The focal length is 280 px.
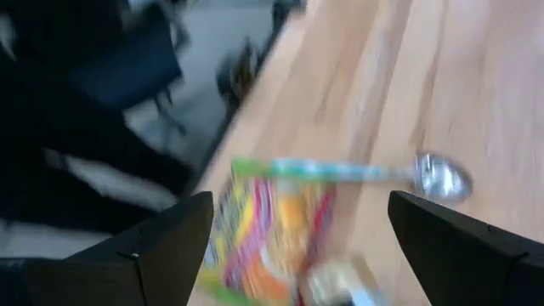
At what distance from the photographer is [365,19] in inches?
15.98

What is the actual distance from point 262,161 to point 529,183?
258 mm

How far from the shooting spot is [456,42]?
338mm

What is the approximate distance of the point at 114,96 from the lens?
1.033 metres

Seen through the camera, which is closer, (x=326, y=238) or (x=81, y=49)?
(x=326, y=238)

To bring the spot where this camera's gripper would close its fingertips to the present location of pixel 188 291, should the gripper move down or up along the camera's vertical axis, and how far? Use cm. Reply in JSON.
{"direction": "down", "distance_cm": 2.4}

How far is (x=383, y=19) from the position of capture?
394 millimetres

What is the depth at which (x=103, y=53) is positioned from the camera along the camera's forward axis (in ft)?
3.941

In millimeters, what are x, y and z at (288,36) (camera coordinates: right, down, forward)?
(25, -190, 437)

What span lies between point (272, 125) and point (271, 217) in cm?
14.3

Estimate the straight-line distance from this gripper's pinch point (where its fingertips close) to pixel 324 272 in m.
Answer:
0.119

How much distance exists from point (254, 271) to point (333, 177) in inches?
4.93

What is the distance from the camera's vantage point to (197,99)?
1.533 m

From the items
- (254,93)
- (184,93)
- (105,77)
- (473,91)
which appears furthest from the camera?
(184,93)

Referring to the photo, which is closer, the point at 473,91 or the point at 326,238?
the point at 326,238

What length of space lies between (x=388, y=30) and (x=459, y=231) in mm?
384

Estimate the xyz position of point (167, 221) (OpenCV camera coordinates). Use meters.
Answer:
(-0.029, 0.019, 0.076)

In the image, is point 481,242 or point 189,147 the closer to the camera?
point 481,242

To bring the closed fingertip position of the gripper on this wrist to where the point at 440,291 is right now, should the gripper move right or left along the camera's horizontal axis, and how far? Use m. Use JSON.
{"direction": "right", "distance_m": 0.038}

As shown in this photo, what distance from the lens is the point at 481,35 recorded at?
1.091ft

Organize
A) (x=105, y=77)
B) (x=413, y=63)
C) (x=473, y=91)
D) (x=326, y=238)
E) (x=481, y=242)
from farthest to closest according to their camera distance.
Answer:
(x=105, y=77), (x=413, y=63), (x=473, y=91), (x=326, y=238), (x=481, y=242)

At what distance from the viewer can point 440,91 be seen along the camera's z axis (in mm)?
311

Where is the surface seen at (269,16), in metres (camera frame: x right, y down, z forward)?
(-0.006, -0.246, 0.484)

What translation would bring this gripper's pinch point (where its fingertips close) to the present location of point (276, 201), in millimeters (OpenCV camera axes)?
(-7, 25, 149)

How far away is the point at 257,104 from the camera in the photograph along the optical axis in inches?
15.14

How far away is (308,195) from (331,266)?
0.074m

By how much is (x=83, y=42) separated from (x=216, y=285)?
1277 millimetres
